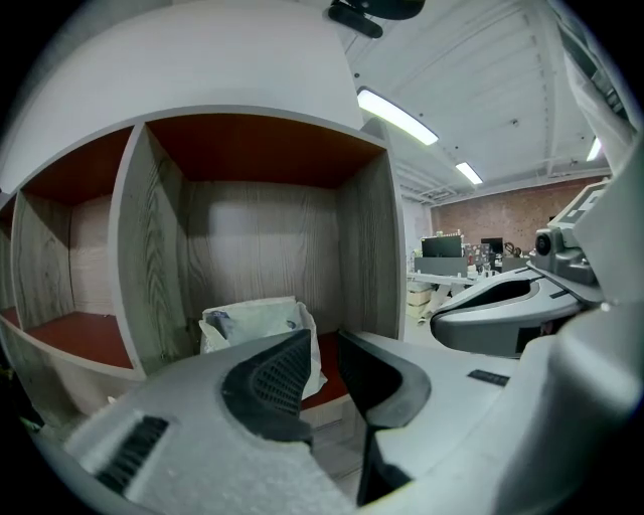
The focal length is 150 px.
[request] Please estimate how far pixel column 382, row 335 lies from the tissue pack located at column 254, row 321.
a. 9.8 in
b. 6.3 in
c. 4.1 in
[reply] b
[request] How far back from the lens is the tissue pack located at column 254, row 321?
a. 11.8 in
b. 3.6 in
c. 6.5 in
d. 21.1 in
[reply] c
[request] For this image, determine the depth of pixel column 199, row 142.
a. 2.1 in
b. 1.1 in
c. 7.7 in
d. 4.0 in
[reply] d
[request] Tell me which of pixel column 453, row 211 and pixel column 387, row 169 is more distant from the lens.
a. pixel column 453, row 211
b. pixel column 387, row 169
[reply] a
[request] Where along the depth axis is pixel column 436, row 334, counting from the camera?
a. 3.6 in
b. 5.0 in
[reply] a
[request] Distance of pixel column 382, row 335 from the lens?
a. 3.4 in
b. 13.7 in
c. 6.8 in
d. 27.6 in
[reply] c
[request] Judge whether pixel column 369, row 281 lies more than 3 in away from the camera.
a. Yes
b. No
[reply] a
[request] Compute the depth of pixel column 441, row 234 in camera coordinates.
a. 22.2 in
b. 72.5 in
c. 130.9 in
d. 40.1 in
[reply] b
